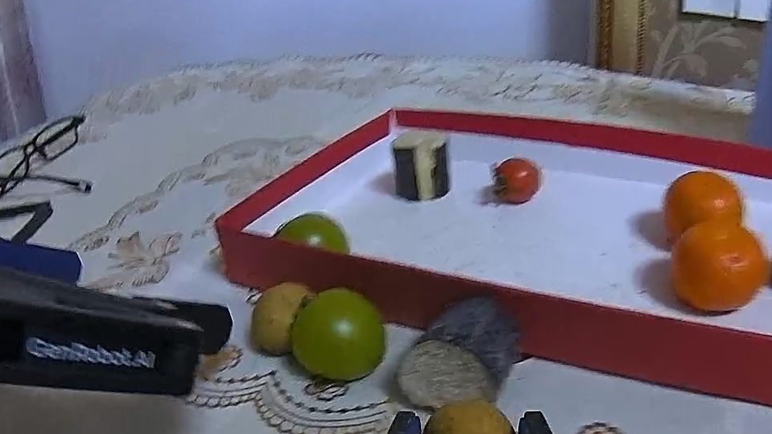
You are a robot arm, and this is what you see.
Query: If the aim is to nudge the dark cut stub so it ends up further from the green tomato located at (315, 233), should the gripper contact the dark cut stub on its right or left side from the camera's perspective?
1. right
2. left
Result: 2
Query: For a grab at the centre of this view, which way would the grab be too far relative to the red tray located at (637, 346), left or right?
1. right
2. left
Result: 2
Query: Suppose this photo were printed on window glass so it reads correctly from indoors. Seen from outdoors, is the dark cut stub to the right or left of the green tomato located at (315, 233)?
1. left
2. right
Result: 1
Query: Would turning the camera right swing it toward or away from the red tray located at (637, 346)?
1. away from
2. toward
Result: 2
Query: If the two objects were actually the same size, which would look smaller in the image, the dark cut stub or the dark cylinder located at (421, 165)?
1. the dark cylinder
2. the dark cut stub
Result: 1
